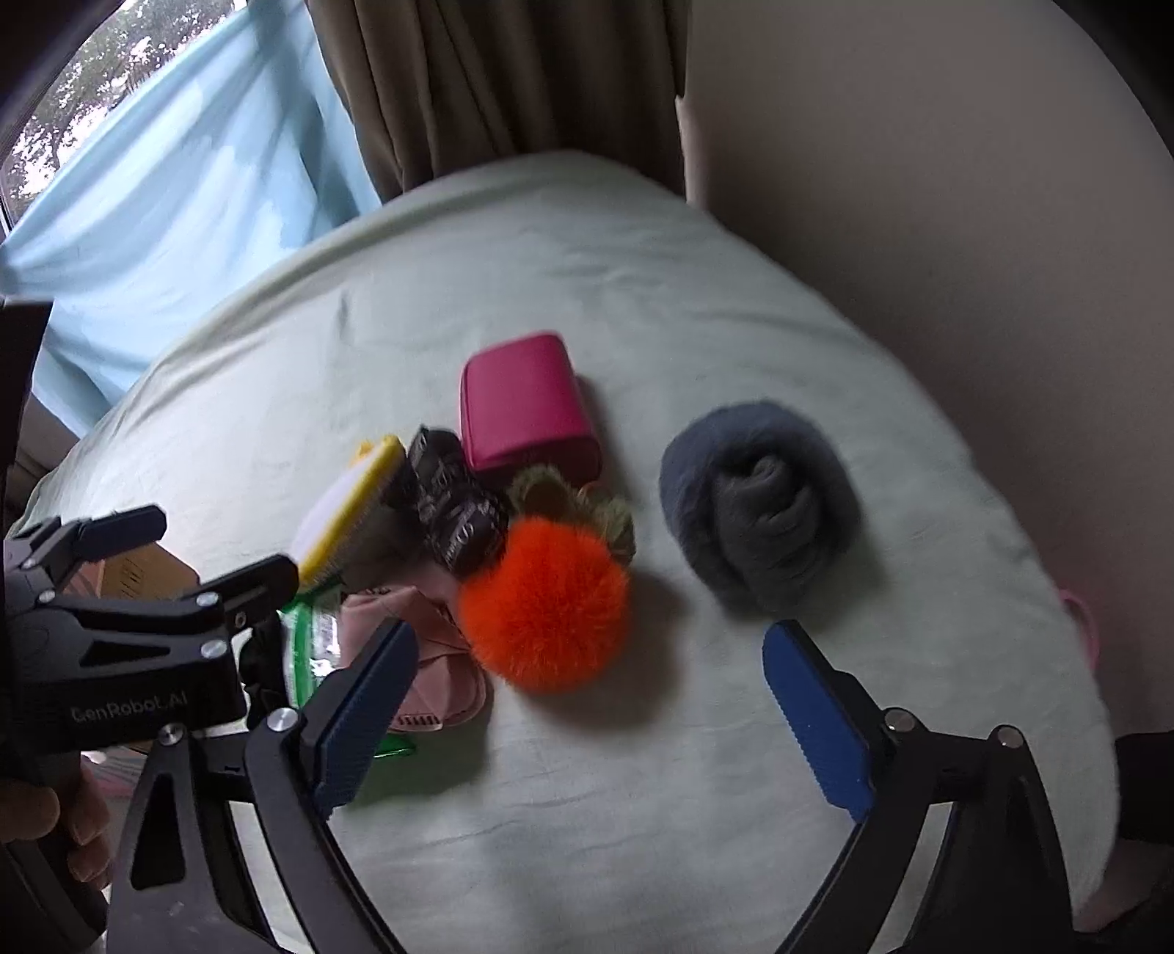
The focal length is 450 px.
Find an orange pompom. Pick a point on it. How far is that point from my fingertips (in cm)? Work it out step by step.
Where the fingertips would meet: at (588, 622), depth ≈ 12.9 cm
Orange pompom: at (544, 617), depth ≈ 15.6 cm
Forward = object depth − fingertip depth = 15.6 − 12.9 = 2.7 cm
Right of the fingertips ≈ -1.5 cm
Down from the fingertips ≈ 0.6 cm
Total distance = √(forward² + right² + down²) = √(2.7² + (-1.5)² + 0.6²) = 3.1 cm
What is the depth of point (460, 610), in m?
0.171
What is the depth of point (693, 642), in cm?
18.4
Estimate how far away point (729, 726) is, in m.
0.161
